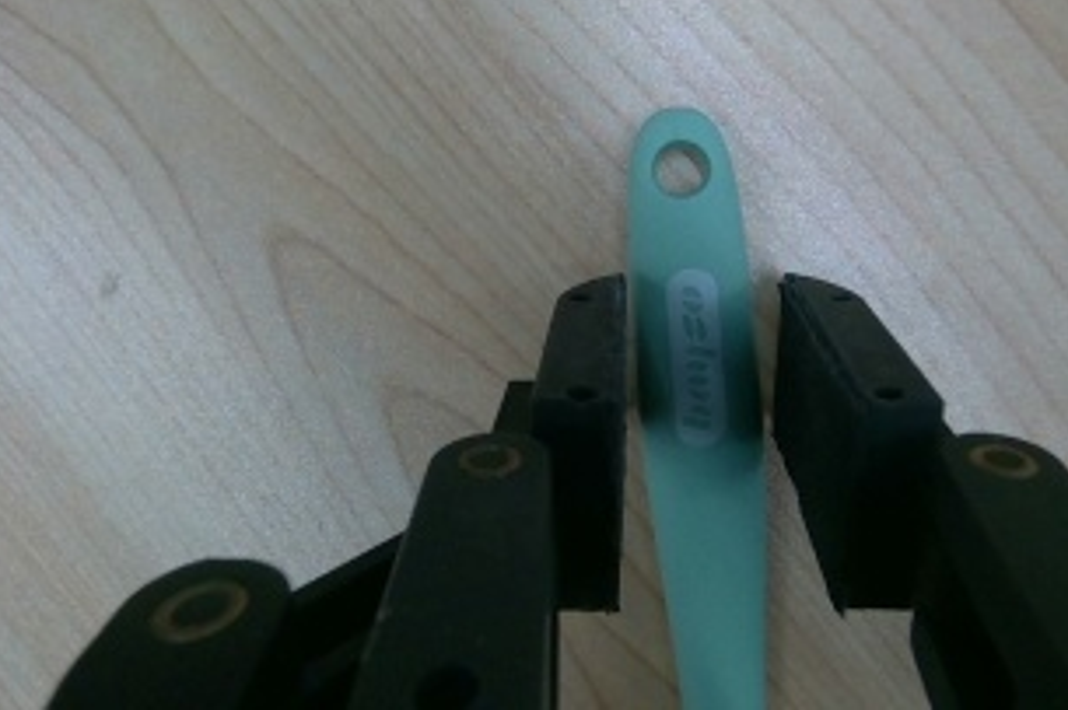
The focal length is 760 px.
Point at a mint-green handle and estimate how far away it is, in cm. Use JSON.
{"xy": [688, 260], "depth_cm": 9.2}
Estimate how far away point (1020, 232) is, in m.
0.113
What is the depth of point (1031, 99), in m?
0.112
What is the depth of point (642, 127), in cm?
11.0
